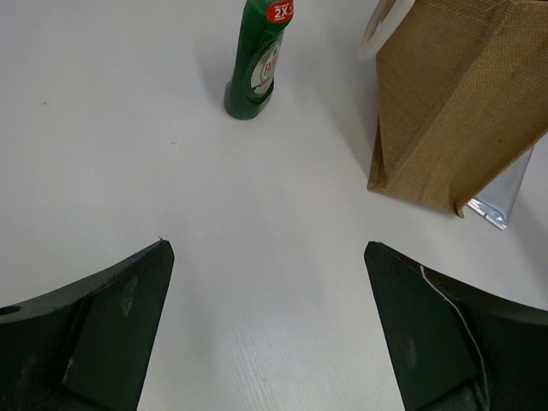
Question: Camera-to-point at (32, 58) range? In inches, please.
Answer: about 16.8 in

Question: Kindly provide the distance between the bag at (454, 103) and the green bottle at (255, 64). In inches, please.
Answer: about 8.7 in

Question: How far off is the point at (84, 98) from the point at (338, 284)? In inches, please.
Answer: about 15.6 in

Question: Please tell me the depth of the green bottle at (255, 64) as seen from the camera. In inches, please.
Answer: about 15.0 in

